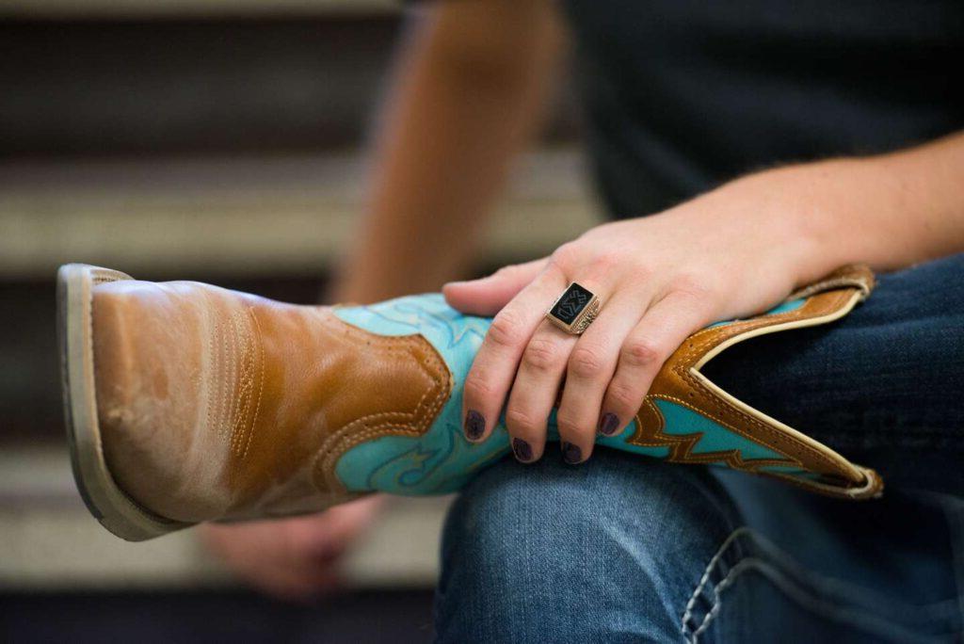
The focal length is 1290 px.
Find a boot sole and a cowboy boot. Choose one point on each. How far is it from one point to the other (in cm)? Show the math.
Boot sole: at (86, 409), depth ~ 45.2 cm
Cowboy boot: at (353, 403), depth ~ 52.7 cm
Gap in the image plane ~ 8.6 cm
Depth gap = 52.7 - 45.2 = 7.5 cm
Straight-line distance = sqrt(gap in the image plane**2 + depth gap**2) = sqrt(8.6**2 + 7.5**2) = 11.4 cm
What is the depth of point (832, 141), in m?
0.72
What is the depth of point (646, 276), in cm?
51.1
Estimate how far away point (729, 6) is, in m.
0.72
